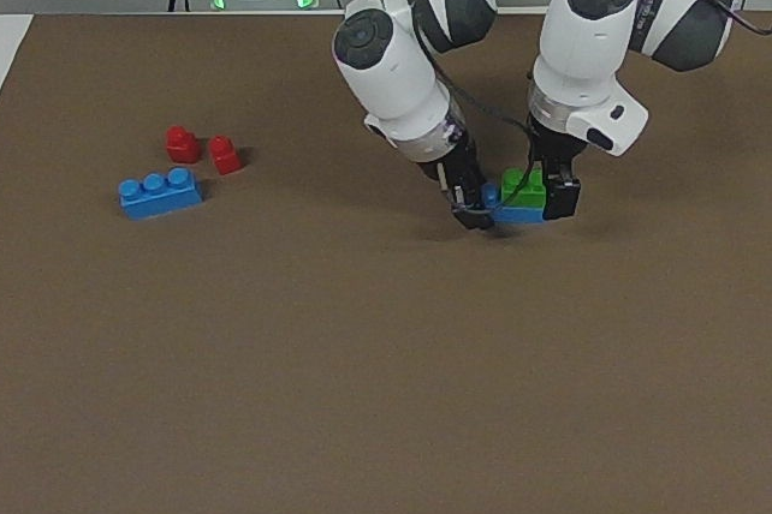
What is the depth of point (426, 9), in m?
0.810
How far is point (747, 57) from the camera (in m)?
1.187
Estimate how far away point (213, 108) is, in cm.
111.0
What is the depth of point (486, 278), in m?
0.962
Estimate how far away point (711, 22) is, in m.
0.734
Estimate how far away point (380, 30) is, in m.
0.746
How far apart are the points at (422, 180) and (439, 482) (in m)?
0.402
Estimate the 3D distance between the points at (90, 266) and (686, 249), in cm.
78.3
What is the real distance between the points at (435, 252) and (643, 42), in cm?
39.7
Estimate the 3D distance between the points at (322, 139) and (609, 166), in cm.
42.0
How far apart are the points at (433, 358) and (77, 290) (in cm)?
46.4
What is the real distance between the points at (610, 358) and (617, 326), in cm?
4.3
